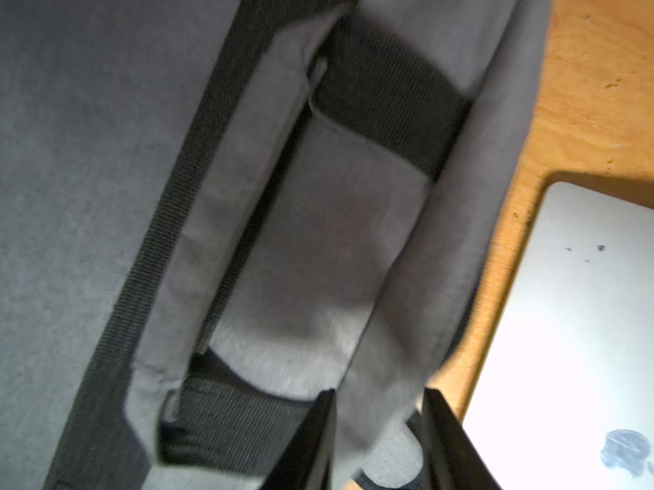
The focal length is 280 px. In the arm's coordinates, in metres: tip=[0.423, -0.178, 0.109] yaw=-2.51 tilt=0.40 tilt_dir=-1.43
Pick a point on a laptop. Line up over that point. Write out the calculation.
Laptop: pixel (614, 399)
Going straight down, the gripper lands at: (340, 309)
Gap right in the image: about 0.226 m
Gap up in the image: about -0.086 m
Image right, in the arm's axes = (cos(yaw), sin(yaw)) = (cos(-2.51), sin(-2.51)) = (-0.807, -0.590)
Image up, in the arm's axes = (-sin(yaw), cos(yaw)) = (0.590, -0.807)
Move = gap right * image right + gap up * image up = 0.226 * (-0.807, -0.590) + (-0.086) * (0.590, -0.807) = (-0.233, -0.064) m
New position = tip + move = (0.423, -0.178) + (-0.233, -0.064) = (0.190, -0.242) m
Length of the move = sqrt((-0.233)^2 + (-0.064)^2) = 0.242 m
Lined up to begin with (within 0.02 m)? 0.242 >= 0.02, so no
